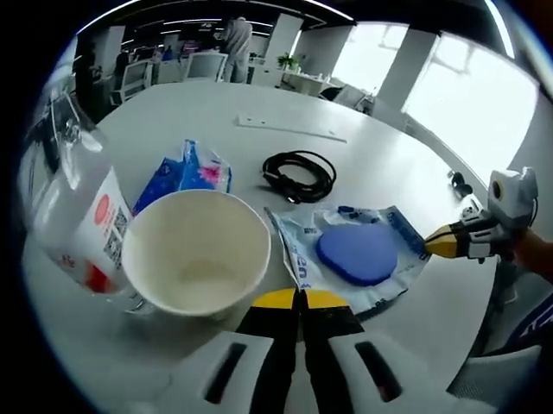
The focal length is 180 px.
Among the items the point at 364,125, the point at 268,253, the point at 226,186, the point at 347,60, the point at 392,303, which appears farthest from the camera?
the point at 347,60

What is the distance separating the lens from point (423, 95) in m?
1.72

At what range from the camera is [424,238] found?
0.27m

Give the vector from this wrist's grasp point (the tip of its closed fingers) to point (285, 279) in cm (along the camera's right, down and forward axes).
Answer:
(-0.5, 1.0, 3.3)

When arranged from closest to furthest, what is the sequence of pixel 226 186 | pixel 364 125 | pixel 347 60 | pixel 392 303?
pixel 392 303
pixel 226 186
pixel 364 125
pixel 347 60

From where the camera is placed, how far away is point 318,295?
0.341ft

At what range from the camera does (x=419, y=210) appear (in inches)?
13.28

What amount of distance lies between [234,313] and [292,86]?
478.6cm

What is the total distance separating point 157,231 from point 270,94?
2.431ft

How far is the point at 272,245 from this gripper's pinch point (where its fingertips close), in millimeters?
59

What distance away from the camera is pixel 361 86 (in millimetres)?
2752

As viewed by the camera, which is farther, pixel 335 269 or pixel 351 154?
pixel 351 154

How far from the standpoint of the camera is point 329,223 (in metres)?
0.21

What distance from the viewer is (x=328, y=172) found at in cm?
30.9

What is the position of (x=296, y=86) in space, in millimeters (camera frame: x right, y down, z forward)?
(58, -2945, 3568)

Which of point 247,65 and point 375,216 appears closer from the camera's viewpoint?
point 375,216

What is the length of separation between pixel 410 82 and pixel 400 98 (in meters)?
0.35

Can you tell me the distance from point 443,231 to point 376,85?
3456 mm

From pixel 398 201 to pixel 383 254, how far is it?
0.610 feet

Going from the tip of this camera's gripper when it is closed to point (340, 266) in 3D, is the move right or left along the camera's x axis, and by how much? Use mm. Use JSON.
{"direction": "right", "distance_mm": 47}

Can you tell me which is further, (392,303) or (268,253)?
(392,303)

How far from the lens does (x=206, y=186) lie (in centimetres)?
19.4

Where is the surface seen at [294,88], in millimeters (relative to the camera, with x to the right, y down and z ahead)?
(-3, -2995, 3702)

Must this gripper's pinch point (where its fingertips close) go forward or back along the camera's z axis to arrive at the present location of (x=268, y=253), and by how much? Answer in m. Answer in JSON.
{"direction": "back", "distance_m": 0.044}

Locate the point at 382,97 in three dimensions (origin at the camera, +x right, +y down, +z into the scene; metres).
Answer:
(1.454, -1.890, 2.339)

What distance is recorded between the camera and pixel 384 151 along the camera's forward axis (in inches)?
20.84

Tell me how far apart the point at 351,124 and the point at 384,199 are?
0.46m
